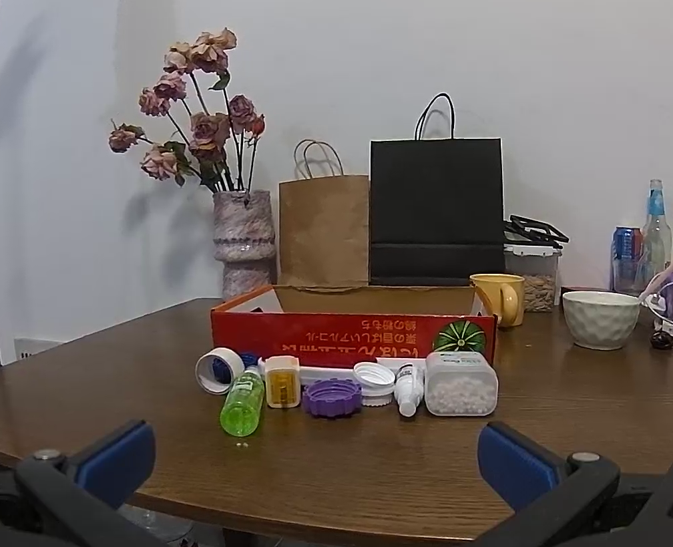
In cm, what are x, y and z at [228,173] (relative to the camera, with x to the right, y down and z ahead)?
(-22.6, -21.4, 102.3)

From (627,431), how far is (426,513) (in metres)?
0.214

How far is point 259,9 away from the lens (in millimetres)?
1072

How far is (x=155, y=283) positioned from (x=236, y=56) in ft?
1.993

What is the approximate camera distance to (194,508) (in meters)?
0.285

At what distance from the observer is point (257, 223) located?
3.353 ft

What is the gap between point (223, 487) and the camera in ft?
1.014

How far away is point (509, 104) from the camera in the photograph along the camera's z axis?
957 mm

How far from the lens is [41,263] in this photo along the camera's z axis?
1.329m

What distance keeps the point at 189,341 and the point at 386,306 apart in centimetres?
30.9

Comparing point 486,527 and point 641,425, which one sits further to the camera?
point 641,425

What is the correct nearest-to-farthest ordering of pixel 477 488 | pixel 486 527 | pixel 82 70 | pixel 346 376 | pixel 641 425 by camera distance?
pixel 486 527, pixel 477 488, pixel 641 425, pixel 346 376, pixel 82 70

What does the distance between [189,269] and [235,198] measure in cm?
28.4

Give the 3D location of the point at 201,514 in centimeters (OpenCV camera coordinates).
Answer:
(-8.6, 15.4, 28.4)

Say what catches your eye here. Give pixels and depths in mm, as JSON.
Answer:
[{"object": "wooden table", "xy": [585, 414], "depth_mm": 407}, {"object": "red cardboard box", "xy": [351, 337], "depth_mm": 550}, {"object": "green bottle", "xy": [242, 402], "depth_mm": 399}]

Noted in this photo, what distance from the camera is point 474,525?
0.847ft

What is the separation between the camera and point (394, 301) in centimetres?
76.8

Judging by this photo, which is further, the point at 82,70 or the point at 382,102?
the point at 82,70
